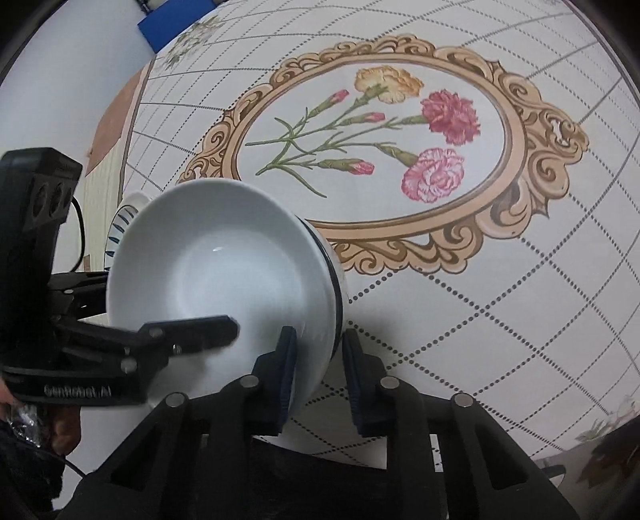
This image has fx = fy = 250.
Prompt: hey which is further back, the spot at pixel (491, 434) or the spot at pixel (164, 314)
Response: Looks like the spot at pixel (164, 314).

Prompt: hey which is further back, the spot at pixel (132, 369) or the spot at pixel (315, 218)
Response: Looks like the spot at pixel (315, 218).

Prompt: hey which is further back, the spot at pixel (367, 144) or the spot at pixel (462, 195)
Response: Looks like the spot at pixel (367, 144).

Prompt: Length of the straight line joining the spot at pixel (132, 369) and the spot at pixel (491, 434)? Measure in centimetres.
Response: It comes to 12.4 centimetres.

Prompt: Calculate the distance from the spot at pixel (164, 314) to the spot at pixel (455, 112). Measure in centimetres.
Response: I get 22.9 centimetres.

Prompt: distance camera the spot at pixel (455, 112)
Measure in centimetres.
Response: I'd say 12.7 centimetres.

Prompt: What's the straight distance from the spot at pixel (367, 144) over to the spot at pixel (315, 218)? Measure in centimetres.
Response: Estimated: 6.5 centimetres.

